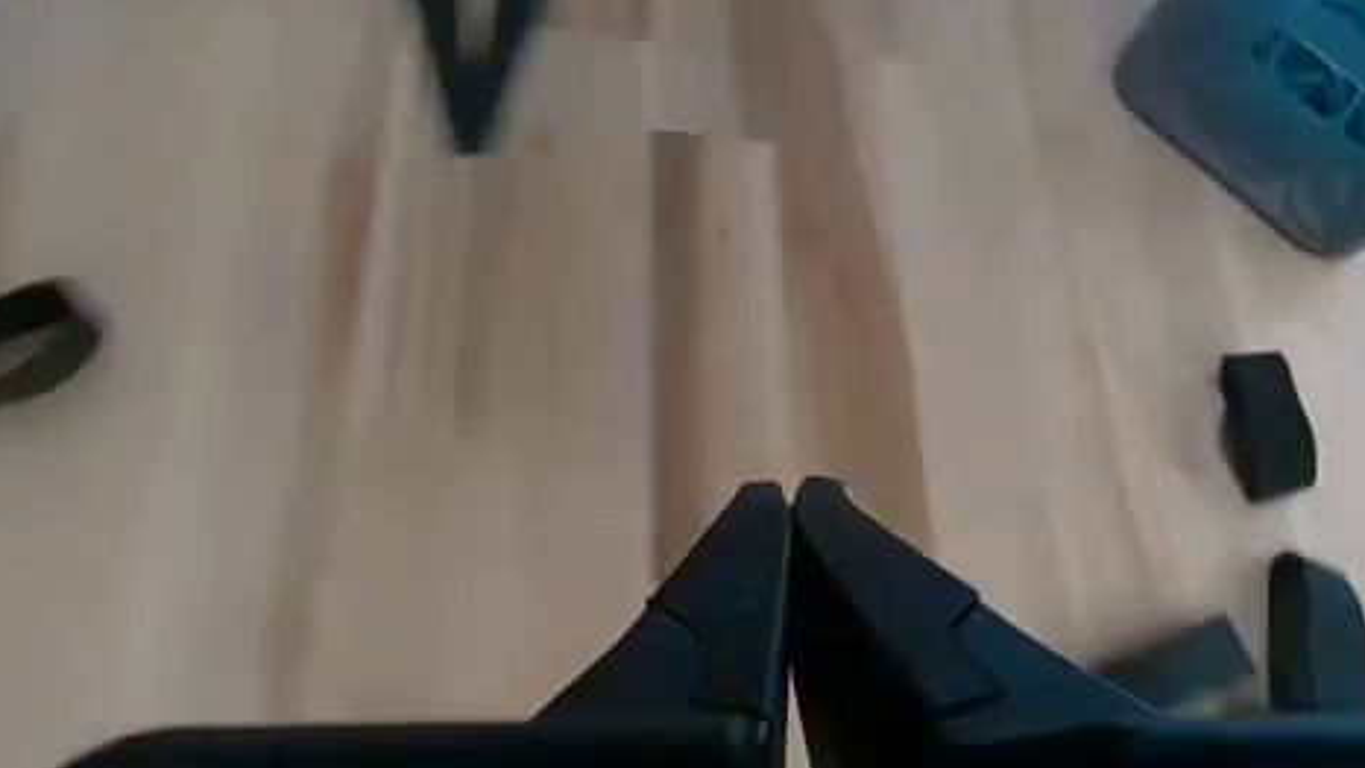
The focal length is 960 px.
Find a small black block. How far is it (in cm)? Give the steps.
Pixel: (1269, 447)
Edge pixels: (1247, 357), (1281, 493)
Size in pixels = sqrt((1281 - 1247)^2 + (493 - 357)^2) = 140 px
Actual size ≈ 4.7 cm
Depth = focal length * actual size / size in pixels = 960 * 4.7 / 140 = 32.2 cm
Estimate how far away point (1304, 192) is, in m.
0.360
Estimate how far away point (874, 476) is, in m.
0.296
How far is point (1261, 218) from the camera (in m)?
0.380
